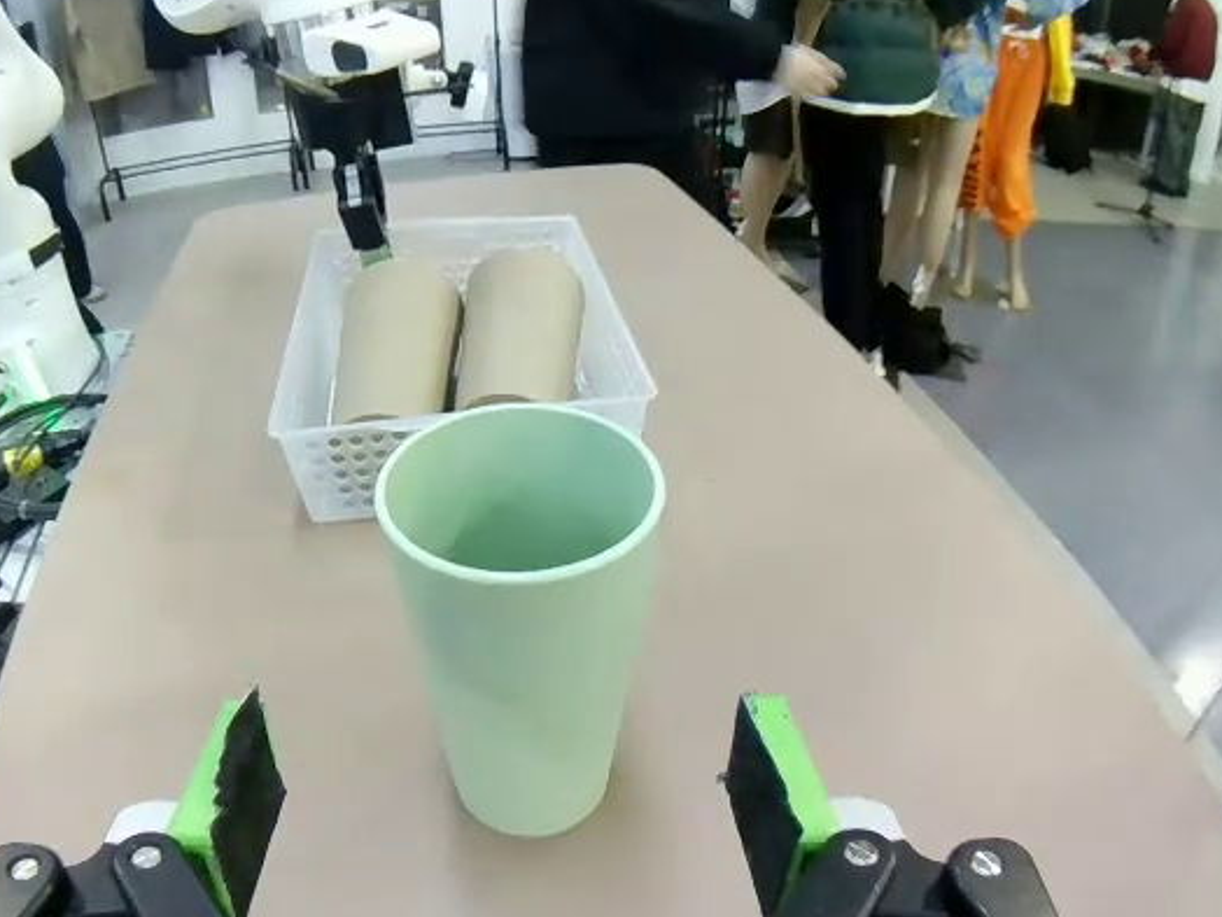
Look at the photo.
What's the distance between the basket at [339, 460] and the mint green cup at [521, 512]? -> 17.6 cm
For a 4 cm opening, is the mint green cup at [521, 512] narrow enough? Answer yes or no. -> no
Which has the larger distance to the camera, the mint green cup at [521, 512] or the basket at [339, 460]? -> the basket
